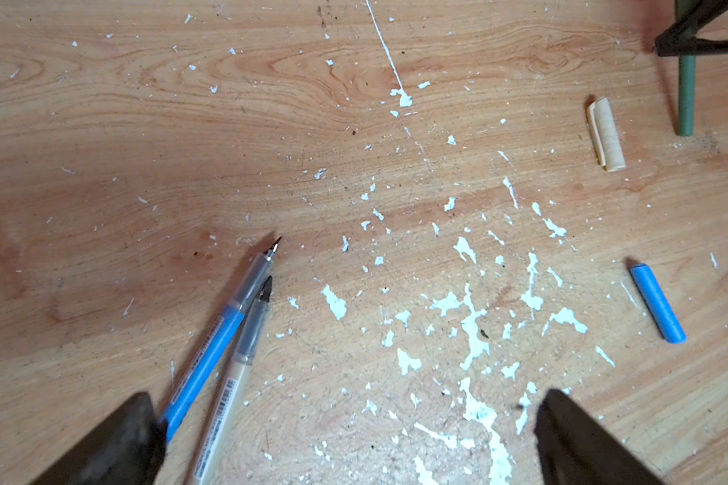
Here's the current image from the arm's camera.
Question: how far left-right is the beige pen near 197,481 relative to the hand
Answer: 7 centimetres left to line up with the beige pen near 197,481.

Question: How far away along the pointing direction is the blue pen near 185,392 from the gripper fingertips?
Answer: Still 7 centimetres.

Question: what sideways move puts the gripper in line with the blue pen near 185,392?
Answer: Looks like 8 centimetres left.

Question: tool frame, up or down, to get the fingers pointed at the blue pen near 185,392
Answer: In the gripper frame, pointing straight at the blue pen near 185,392 requires the gripper to move down.

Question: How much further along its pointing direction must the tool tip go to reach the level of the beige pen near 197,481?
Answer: 5 centimetres along the approach axis.

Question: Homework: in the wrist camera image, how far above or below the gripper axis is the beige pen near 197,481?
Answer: A correction of 11 centimetres down.

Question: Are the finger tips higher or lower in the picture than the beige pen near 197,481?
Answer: The finger tips are higher in the picture.

